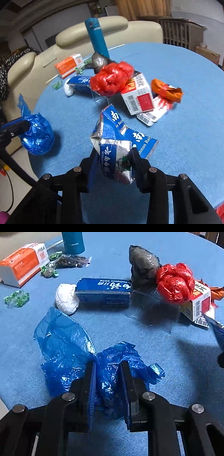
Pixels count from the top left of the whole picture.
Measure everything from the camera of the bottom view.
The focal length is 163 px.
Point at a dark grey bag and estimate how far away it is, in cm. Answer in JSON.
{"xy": [142, 265], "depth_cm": 22.5}
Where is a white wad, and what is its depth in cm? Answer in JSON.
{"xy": [67, 300], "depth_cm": 27.6}
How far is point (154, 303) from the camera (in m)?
0.299
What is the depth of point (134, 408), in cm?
6.9
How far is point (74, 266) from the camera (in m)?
0.414
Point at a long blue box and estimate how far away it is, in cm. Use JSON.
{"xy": [104, 292], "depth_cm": 25.6}
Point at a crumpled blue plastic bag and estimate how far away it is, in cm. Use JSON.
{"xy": [76, 354], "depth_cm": 12.7}
